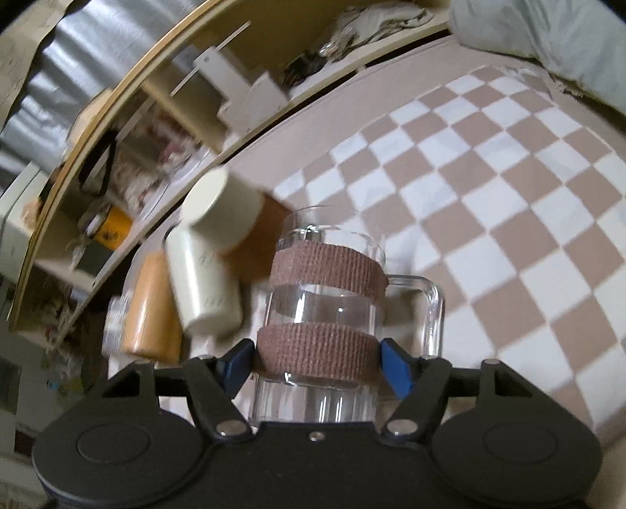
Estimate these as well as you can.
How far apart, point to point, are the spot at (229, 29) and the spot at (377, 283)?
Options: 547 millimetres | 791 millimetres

791 millimetres

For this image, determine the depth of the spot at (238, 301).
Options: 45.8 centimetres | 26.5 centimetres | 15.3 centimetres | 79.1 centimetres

26.5 centimetres

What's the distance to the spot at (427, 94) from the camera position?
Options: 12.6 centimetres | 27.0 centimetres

27.0 centimetres

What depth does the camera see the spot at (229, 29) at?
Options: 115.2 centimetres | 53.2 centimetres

53.2 centimetres

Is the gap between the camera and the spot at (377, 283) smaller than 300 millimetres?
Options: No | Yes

Yes

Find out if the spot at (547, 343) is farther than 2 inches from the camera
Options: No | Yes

Yes

